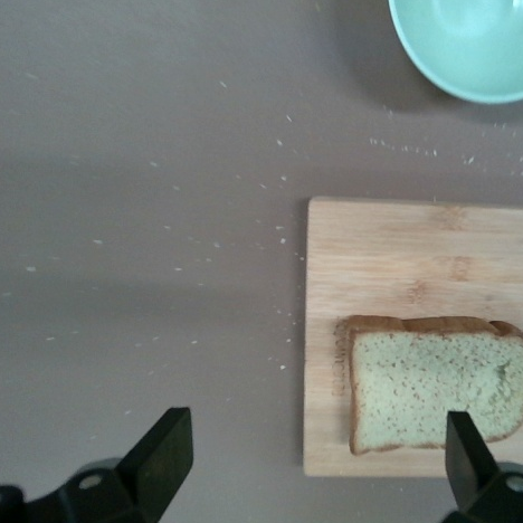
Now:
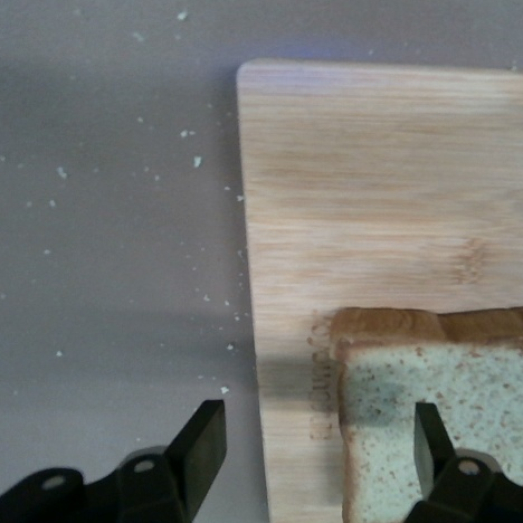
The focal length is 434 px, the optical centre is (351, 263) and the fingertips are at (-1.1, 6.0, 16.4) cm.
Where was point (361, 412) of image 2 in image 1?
[361, 370]
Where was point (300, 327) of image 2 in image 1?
[330, 326]
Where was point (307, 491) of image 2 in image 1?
[328, 432]
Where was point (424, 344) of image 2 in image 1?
[393, 332]
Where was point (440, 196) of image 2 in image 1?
[401, 259]
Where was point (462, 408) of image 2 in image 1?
[414, 369]
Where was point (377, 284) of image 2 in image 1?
[370, 302]
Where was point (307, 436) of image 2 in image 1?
[330, 393]
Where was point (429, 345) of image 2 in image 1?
[396, 332]
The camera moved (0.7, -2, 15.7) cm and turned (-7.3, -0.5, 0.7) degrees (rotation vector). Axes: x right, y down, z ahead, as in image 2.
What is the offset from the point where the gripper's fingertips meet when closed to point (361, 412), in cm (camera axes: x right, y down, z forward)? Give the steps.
Match in image 1: (361, 370)
Lens distortion: small
Without the rotation = (361, 370) rotated by (7.3, 0.5, -0.7) degrees = (365, 313)
Disparity in y = 313 - 412 = -99 px
Pixels from centre = 313 - 263 = 50 px
Depth = (focal length * move down - pixels from centre * move ahead) / disparity = (434 * (-2) - 50 * 15.7) / (-99) = (-868 - 785) / (-99) = -1653 / (-99) = 16.7 cm
Right of the camera = (x - centre x) * depth / focal length = (361 - 351) * 16.7 / 434 = 0.4 cm
Down from the camera = (y - centre y) * depth / focal length = (412 - 263) * 16.7 / 434 = 5.7 cm
From the fingertips = (right, down, depth) - fingertips = (0.4, 5.7, 16.7) - (-1.1, 6.0, 16.4) = (1.5, -0.3, 0.3) cm
Would the fingertips close on that exact spot? yes
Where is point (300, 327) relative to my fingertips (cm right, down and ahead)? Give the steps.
Match in image 1: (330, 326)
Lens distortion: small
Without the rotation = (330, 326) rotated by (7.3, 0.5, -0.7) degrees = (334, 270)
Disparity in y = 270 - 327 = -57 px
Pixels from centre = 270 - 263 = 7 px
Depth = (focal length * move down - pixels from centre * move ahead) / disparity = (434 * (-2) - 7 * 15.7) / (-57) = (-868 - 109.9) / (-57) = -977.9 / (-57) = 17.2 cm
Right of the camera = (x - centre x) * depth / focal length = (300 - 351) * 17.2 / 434 = -2.0 cm
Down from the camera = (y - centre y) * depth / focal length = (327 - 263) * 17.2 / 434 = 2.5 cm
From the fingertips = (right, down, depth) - fingertips = (-2.0, 2.5, 17.2) - (-1.1, 6.0, 16.4) = (-0.9, -3.5, 0.8) cm
Would the fingertips close on that exact spot? no
